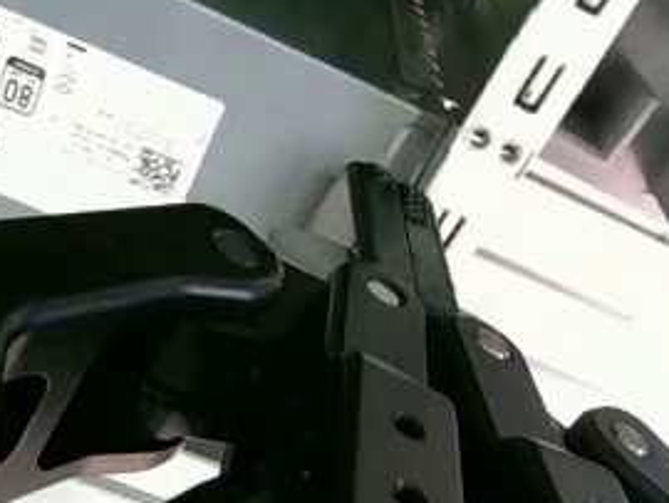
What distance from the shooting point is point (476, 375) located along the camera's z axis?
118 millimetres

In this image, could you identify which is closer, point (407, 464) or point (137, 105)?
point (407, 464)

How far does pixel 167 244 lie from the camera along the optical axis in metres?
0.110

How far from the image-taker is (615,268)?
41.7 centimetres

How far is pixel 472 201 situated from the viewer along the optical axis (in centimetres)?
20.8

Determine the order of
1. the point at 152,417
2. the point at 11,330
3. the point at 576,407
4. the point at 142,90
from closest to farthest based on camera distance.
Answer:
1. the point at 11,330
2. the point at 152,417
3. the point at 142,90
4. the point at 576,407

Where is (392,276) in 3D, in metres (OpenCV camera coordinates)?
(0.008, 0.003, 0.132)

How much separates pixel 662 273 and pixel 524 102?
24.7 centimetres

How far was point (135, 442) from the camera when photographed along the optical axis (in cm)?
10.7

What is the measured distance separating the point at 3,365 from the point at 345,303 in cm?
4.7

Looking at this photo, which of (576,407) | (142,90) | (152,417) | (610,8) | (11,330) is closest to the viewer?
(11,330)

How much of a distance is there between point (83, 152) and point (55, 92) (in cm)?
1.5

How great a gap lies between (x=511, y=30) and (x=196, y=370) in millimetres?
118

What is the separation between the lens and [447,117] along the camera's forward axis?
21.6 centimetres

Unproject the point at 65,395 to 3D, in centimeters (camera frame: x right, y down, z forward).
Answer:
(-2.8, 1.5, 9.9)

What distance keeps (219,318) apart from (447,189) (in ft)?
0.338

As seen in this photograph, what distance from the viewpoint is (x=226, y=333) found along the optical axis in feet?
0.374

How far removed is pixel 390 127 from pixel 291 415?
0.116 meters

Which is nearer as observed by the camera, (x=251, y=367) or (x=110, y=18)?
(x=251, y=367)

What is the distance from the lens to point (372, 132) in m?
0.216

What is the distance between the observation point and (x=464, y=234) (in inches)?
8.32

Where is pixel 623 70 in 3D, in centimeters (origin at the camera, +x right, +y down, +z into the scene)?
(10.1, -6.3, 34.9)

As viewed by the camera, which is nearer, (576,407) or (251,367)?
(251,367)
